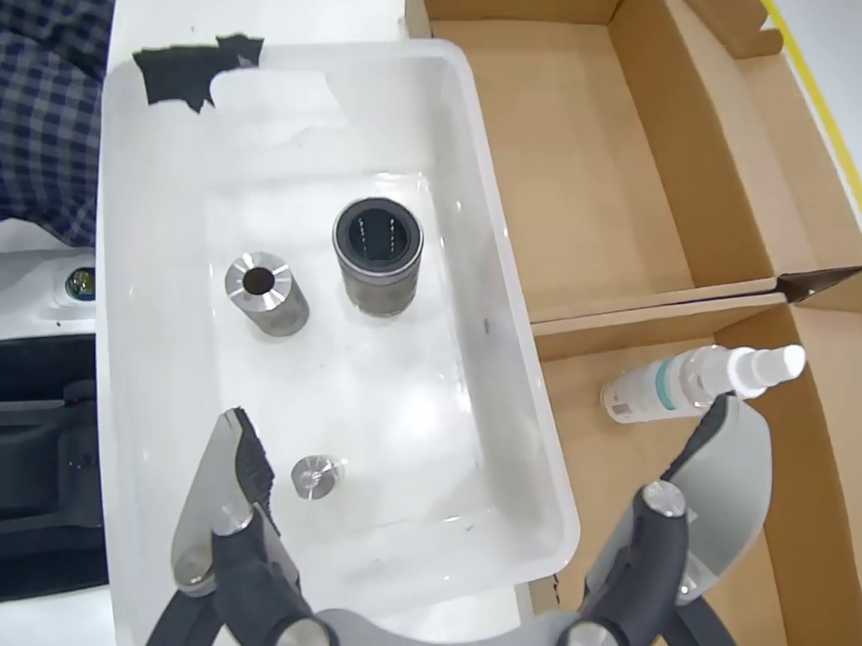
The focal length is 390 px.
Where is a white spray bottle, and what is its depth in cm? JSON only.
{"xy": [691, 379], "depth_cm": 20.8}
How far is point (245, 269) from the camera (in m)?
0.220
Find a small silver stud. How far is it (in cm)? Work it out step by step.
Position in the image: (316, 475)
Edges: (309, 500), (323, 454)
Size in the image = √((323 − 309)² + (500 − 454)²) = 48 px
Actual size ≈ 2.6 cm
Depth = focal length × actual size / size in the image = 390 × 2.6 / 48 = 21.1 cm
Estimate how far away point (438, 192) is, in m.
0.296
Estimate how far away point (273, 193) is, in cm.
28.2
